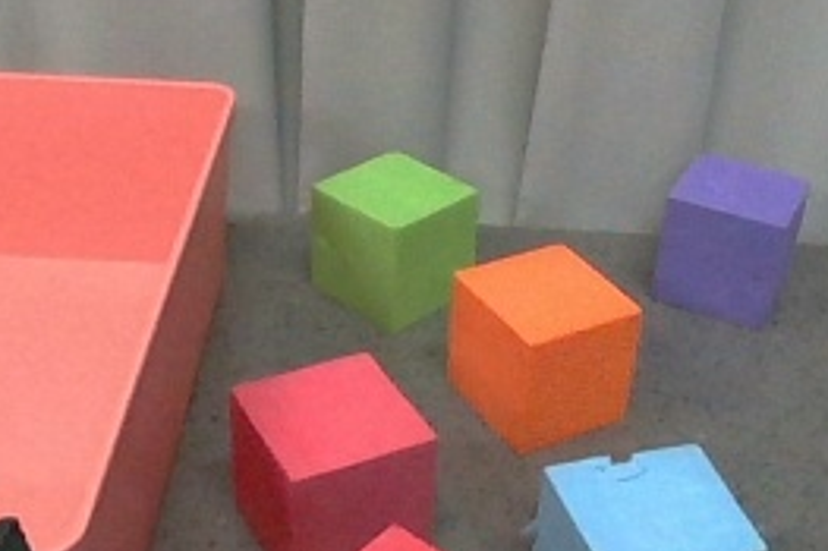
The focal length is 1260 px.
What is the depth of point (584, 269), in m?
0.572
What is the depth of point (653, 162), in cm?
70.5
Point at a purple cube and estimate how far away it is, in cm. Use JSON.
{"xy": [735, 212], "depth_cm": 62.5}
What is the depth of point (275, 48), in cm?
68.3
